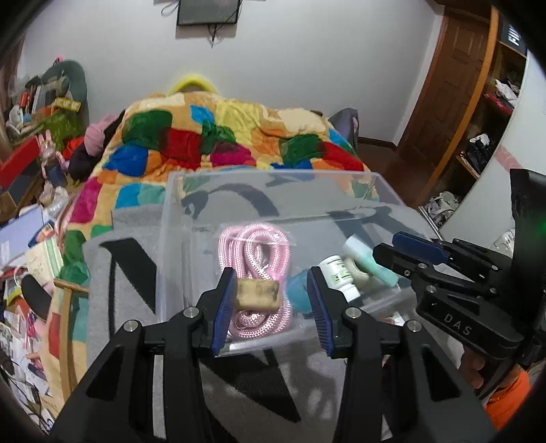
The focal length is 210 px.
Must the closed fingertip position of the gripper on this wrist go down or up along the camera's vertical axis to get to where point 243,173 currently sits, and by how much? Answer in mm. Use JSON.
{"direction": "up", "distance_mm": 81}

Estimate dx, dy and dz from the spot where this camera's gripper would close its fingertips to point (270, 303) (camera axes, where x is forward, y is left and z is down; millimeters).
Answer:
(18, 2, 27)

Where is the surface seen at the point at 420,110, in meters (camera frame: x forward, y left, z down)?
(1.596, -1.572, -1.166)

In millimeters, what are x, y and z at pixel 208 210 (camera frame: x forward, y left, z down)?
(220, 70, -11)

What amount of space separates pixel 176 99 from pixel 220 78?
2.998 feet

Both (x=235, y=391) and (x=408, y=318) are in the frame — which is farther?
(x=408, y=318)

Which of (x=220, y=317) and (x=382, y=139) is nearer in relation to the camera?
(x=220, y=317)

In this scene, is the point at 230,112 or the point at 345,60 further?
the point at 345,60

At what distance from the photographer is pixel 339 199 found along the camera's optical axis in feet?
0.88

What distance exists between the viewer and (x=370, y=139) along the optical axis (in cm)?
202.6

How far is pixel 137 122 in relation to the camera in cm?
46.3

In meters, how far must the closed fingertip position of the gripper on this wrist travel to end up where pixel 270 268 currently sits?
0.06

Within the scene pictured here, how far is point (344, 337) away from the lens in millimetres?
64

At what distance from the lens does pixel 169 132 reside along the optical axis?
0.52 metres

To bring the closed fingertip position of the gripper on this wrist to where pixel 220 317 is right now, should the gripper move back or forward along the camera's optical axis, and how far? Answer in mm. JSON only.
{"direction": "back", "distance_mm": 53}

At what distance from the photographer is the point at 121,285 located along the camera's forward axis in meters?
0.17

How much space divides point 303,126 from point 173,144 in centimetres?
46.8

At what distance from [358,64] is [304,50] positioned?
0.52 meters

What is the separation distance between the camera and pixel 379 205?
0.841 feet

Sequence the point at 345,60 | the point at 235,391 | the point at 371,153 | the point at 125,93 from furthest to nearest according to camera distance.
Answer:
the point at 371,153 > the point at 345,60 > the point at 125,93 > the point at 235,391

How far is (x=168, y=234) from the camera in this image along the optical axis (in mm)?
140

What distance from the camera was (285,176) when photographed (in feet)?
0.71

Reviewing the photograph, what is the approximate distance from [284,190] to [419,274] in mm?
162

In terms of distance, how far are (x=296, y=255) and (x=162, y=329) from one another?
0.18 m

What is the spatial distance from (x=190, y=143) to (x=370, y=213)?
527 millimetres

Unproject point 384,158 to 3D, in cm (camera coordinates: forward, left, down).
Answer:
(194.6, -118.6, -65.3)

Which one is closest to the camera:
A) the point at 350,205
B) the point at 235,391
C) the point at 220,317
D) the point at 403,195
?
the point at 220,317
